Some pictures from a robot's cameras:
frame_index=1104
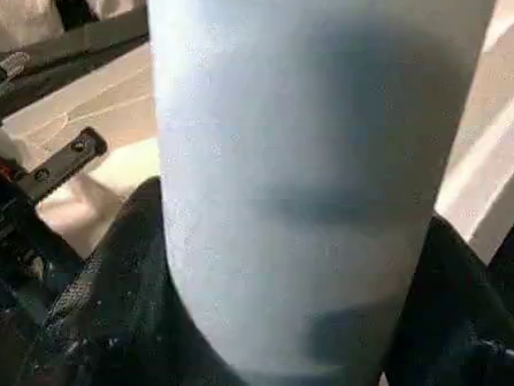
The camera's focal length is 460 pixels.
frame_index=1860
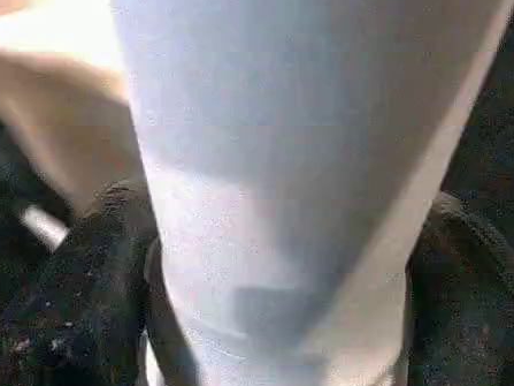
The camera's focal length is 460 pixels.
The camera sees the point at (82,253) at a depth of 7.1 centimetres.
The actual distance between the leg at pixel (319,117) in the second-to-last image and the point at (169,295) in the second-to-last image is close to 3.9 centimetres.
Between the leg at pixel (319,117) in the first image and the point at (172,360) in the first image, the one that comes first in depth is the leg at pixel (319,117) in the first image.
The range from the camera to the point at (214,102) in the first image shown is 5.0 centimetres.
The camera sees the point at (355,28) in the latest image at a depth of 4.0 centimetres.
